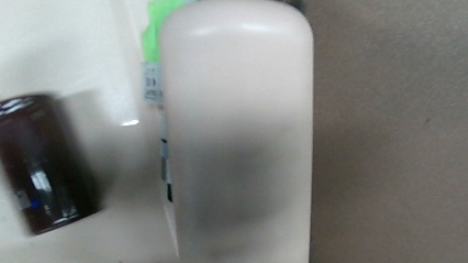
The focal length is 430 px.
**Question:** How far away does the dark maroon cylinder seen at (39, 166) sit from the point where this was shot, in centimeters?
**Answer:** 17.1 centimeters

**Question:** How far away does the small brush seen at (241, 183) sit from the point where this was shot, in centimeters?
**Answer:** 11.7 centimeters

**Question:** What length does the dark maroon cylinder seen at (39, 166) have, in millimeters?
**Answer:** 55 millimeters

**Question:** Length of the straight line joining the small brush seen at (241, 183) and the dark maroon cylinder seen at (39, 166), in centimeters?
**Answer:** 10.2 centimeters

